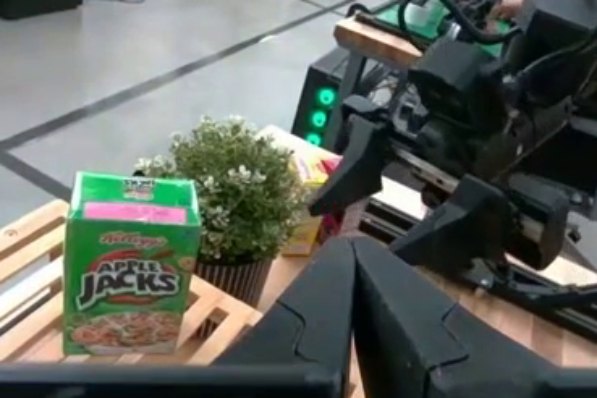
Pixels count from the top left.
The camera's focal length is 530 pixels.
Q: Quick check: width of the green cereal box @ 133,220?
A. 7 centimeters
B. 5 centimeters
C. 10 centimeters
D. 3 centimeters
A: A
